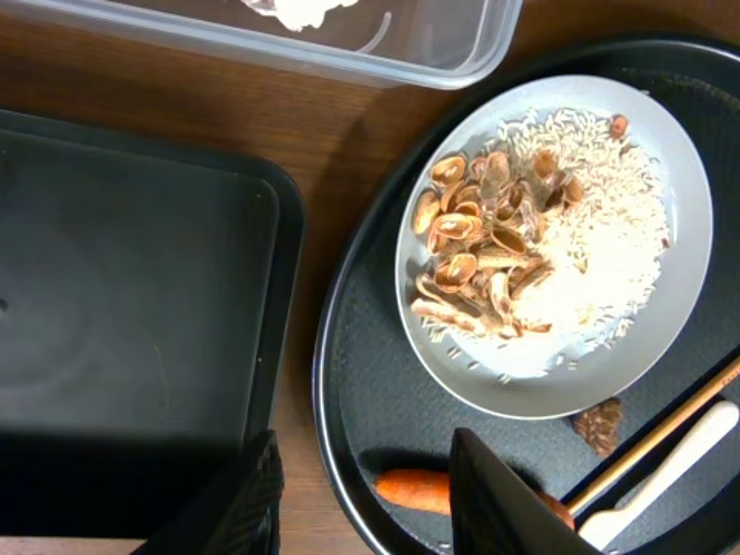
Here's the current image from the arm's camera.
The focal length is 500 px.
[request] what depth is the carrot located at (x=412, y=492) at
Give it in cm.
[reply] 28.7
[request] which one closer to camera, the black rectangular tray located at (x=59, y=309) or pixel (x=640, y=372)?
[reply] black rectangular tray located at (x=59, y=309)
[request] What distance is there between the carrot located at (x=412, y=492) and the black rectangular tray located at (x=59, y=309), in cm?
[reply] 21.2
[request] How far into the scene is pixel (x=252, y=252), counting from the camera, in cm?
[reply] 25.6
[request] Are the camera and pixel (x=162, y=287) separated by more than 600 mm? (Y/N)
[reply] N.
